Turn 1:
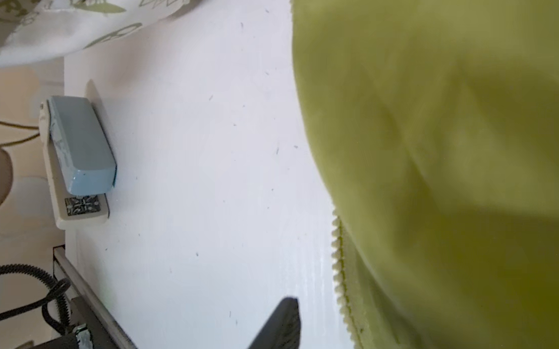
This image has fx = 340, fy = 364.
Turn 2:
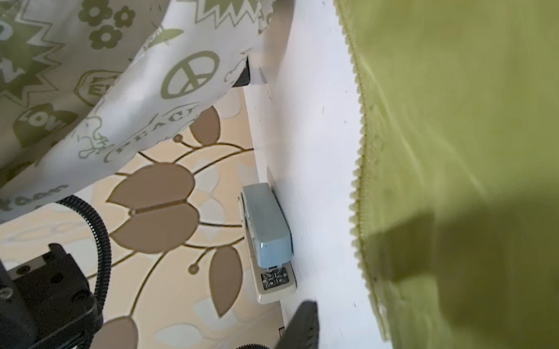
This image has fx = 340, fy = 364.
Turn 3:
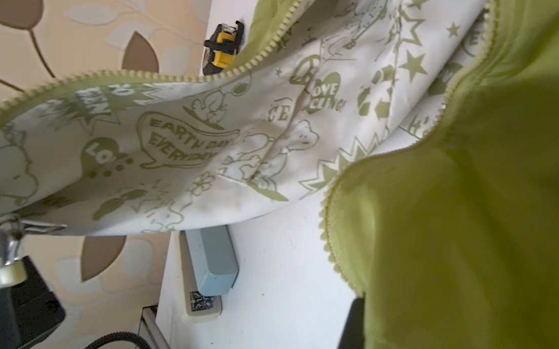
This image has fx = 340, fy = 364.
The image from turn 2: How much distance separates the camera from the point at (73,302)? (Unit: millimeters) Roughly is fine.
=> 264 millimetres
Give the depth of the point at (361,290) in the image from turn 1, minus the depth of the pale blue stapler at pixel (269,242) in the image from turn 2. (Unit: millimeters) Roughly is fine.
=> -243 millimetres
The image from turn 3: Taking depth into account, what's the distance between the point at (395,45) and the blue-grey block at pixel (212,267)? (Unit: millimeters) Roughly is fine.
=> 309 millimetres
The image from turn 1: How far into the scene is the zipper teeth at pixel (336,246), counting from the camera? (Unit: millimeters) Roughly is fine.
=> 131 millimetres
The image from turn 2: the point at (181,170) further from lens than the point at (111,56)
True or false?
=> True
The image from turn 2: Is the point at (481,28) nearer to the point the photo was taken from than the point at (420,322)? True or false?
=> True
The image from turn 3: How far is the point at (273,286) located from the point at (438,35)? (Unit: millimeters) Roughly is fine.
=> 263 millimetres
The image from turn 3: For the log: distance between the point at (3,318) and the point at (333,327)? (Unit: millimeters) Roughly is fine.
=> 187 millimetres
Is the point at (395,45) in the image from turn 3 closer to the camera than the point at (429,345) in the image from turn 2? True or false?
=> False
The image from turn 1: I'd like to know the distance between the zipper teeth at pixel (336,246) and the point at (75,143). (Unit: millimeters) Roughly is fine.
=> 343 millimetres
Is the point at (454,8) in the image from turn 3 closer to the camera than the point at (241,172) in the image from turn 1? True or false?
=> True
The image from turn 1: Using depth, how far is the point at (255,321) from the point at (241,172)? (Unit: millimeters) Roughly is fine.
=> 70 millimetres
